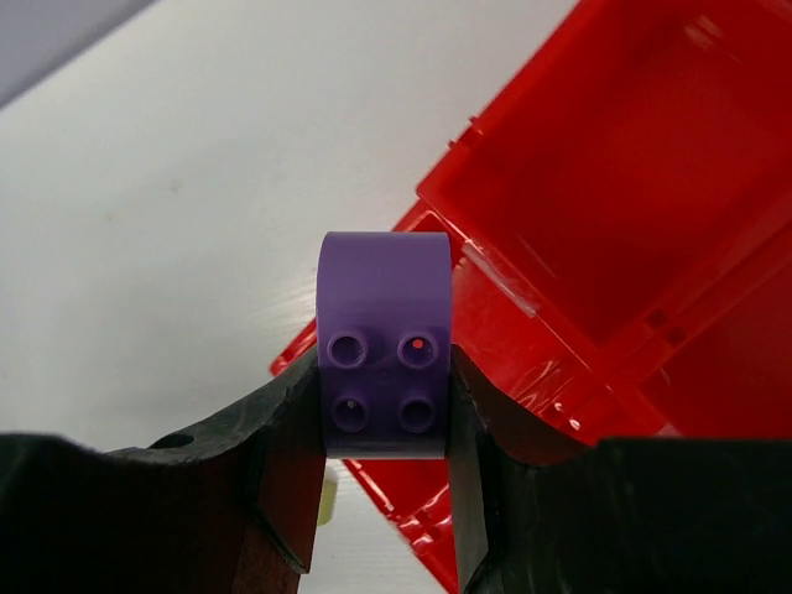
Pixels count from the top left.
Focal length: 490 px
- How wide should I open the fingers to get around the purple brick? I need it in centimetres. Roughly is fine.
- About 3 cm, judging by the image.
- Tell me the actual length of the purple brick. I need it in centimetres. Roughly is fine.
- It measures roughly 6 cm.
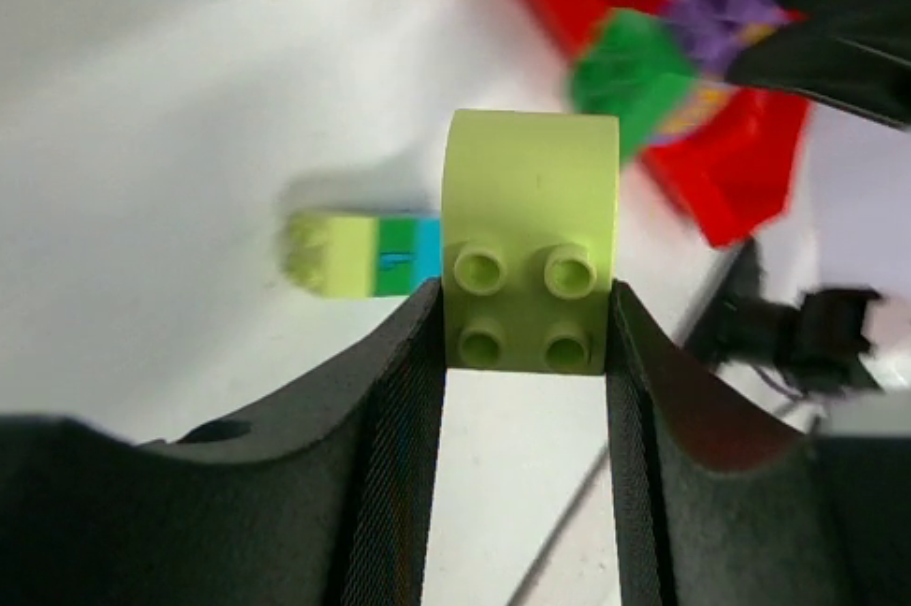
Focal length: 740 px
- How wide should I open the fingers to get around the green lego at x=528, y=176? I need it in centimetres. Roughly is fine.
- About 3 cm, judging by the image.
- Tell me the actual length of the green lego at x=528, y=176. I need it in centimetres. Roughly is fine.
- It measures roughly 5 cm.
